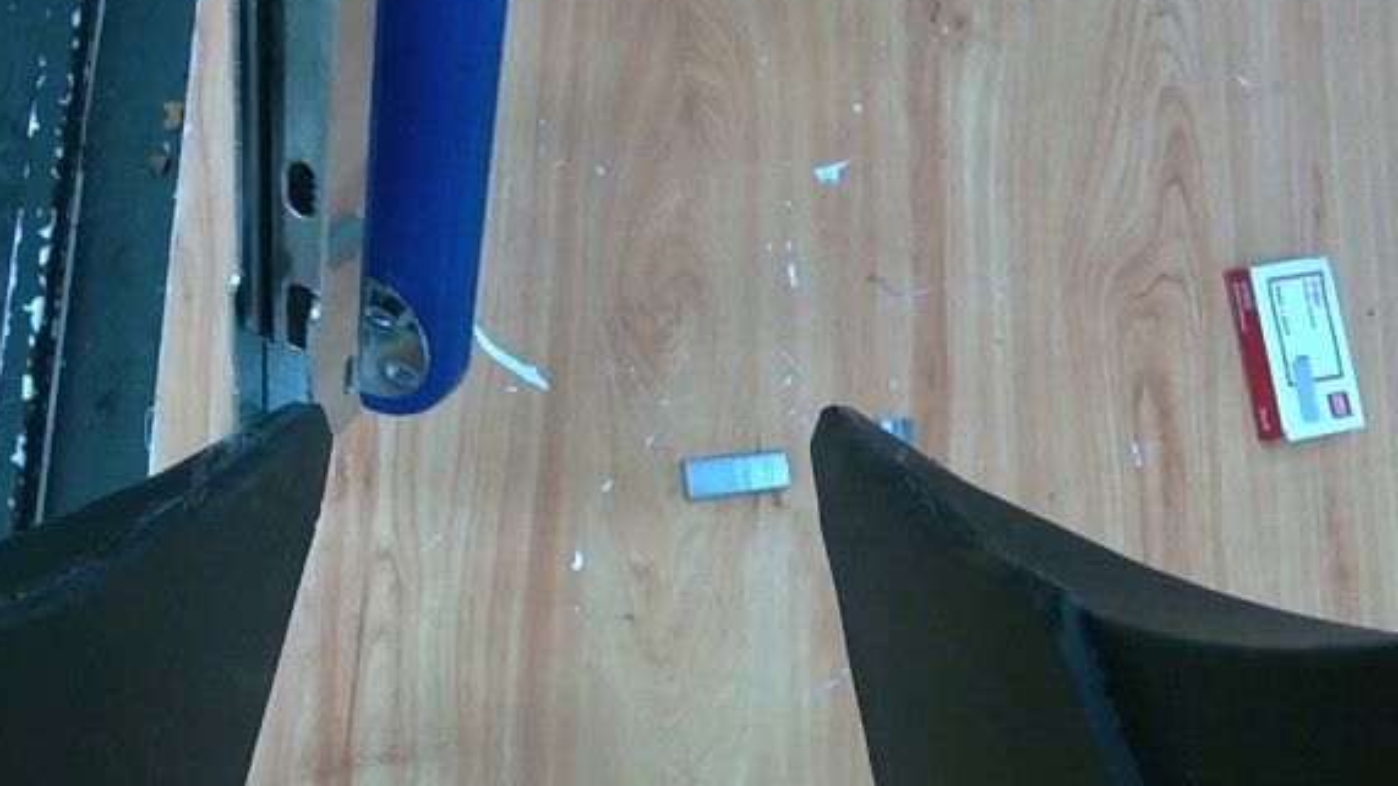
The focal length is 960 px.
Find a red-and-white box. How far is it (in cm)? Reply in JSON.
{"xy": [1291, 334], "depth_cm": 36.8}
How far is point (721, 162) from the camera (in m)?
0.345
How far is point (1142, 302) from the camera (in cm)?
37.1
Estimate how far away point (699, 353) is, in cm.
33.5
